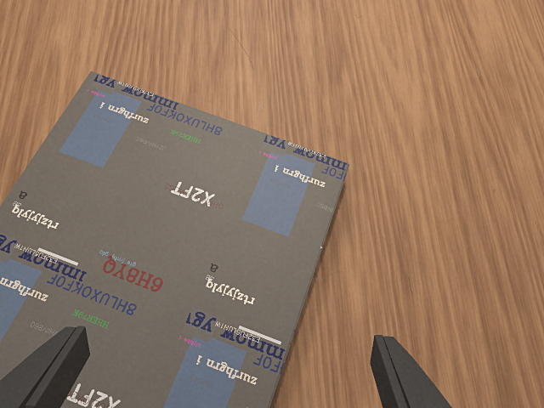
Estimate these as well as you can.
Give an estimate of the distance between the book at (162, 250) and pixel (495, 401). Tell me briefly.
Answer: Close to 0.178 m.
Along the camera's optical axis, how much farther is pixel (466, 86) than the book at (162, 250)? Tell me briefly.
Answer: Looks like 0.070 m.
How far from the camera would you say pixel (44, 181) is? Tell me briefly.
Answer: Roughly 0.211 m from the viewpoint.
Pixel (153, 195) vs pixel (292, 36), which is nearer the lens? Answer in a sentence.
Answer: Pixel (153, 195) is in front.
